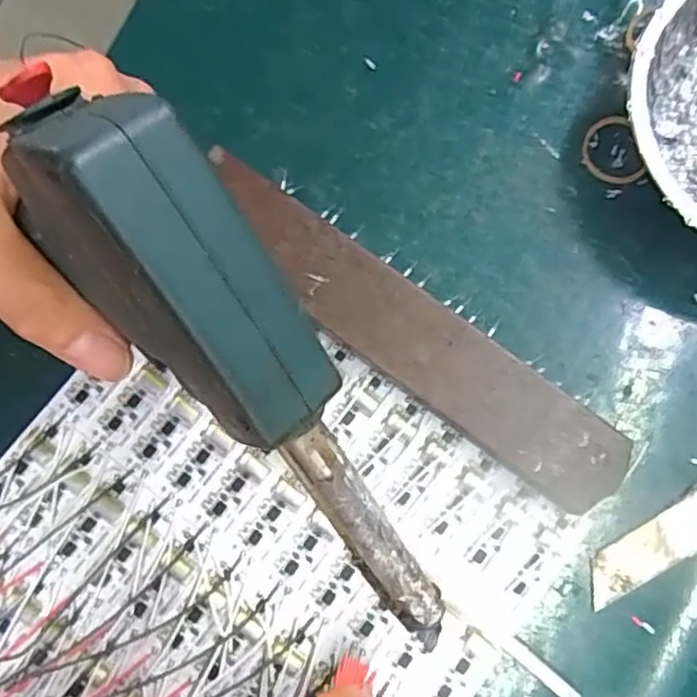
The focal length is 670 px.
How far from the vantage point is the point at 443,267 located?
0.28m

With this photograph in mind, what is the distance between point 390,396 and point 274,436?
110 millimetres

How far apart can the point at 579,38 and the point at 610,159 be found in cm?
5.8

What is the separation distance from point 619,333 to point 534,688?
0.14 metres

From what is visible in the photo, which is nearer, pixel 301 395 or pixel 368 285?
pixel 301 395

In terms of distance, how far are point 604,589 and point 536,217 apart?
0.15 metres

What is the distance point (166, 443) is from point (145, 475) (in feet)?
0.05

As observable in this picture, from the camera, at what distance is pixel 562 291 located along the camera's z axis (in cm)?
26.9

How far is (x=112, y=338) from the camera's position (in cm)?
19.8

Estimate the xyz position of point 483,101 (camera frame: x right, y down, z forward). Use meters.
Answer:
(0.060, -0.106, 0.290)

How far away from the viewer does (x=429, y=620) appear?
20.1 cm

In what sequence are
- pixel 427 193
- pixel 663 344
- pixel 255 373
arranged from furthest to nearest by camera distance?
pixel 427 193 > pixel 663 344 > pixel 255 373

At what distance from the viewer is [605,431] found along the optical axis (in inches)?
9.37

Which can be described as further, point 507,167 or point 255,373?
point 507,167

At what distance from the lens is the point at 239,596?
0.25m

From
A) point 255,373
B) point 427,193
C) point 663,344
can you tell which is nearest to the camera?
point 255,373

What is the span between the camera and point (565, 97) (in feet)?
0.94

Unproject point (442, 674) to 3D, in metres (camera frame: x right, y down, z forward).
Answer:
(0.035, 0.119, 0.240)

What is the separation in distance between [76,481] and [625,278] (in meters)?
0.23

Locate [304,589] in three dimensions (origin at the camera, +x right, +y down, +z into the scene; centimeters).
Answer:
(-1.6, 9.1, 25.2)

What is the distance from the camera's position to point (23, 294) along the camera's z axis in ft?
0.61

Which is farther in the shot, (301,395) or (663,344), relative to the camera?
(663,344)

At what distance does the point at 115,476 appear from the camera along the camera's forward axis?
0.27m
